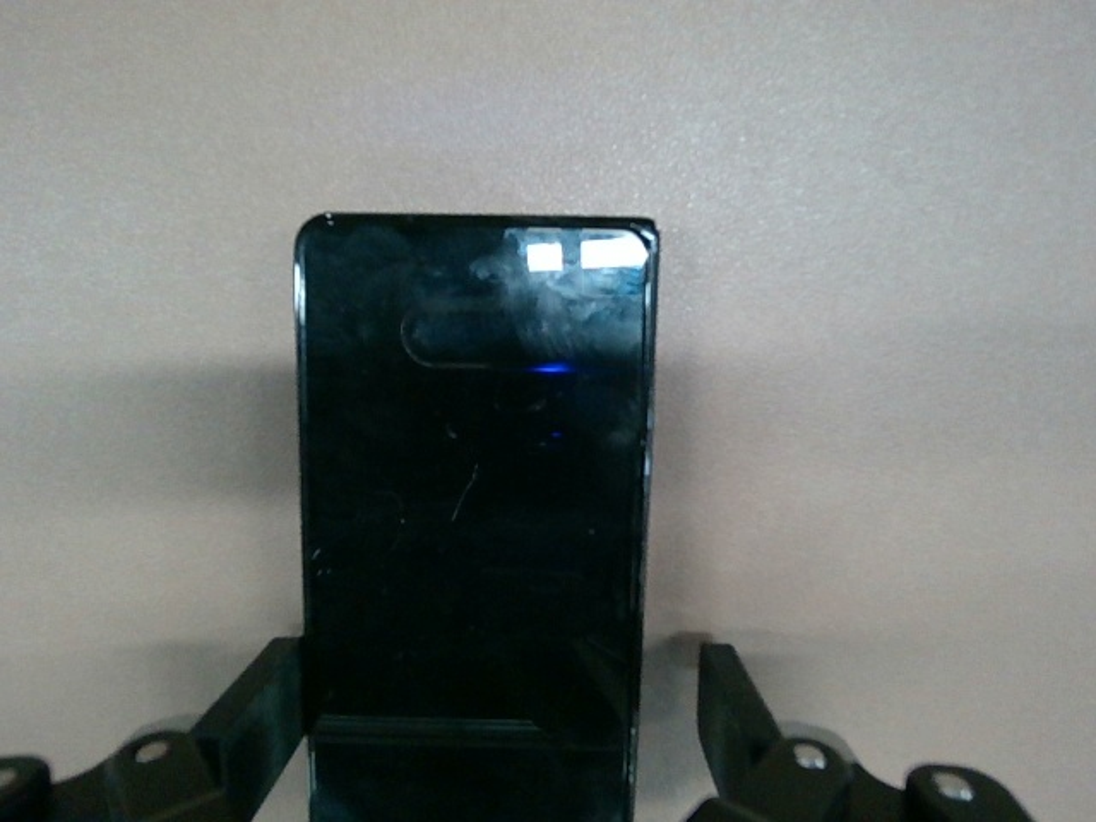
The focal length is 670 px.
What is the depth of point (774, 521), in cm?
14.6
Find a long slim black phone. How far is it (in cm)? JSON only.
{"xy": [476, 350], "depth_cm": 12.1}
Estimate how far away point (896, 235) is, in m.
0.14
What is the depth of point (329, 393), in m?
0.12
